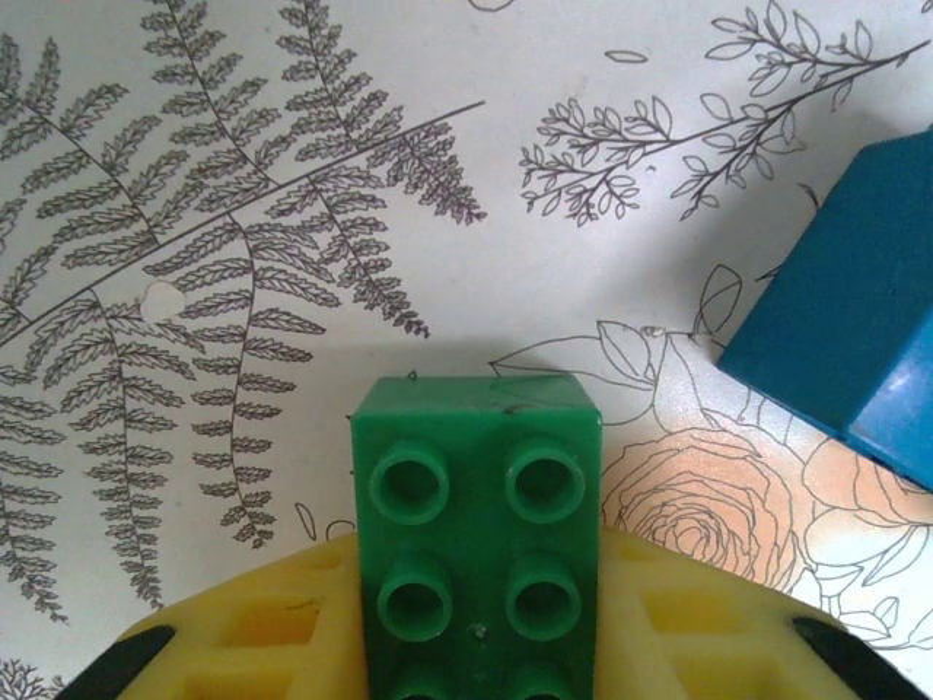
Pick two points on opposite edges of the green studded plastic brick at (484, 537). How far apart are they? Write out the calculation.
Actual size ~ 3.1 cm
Opposite edges: (359, 537), (596, 537)
Size in pixels = 596 - 359 = 237 px
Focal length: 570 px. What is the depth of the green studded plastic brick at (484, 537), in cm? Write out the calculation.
Depth = focal length * actual size / size in pixels = 570 * 3.1 / 237 = 7.5 cm
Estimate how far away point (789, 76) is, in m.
0.080
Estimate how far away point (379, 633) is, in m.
0.076
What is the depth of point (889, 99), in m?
0.081
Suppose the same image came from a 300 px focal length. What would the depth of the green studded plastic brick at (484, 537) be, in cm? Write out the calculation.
Depth = focal length * actual size / size in pixels = 300 * 3.1 / 237 = 3.9 cm
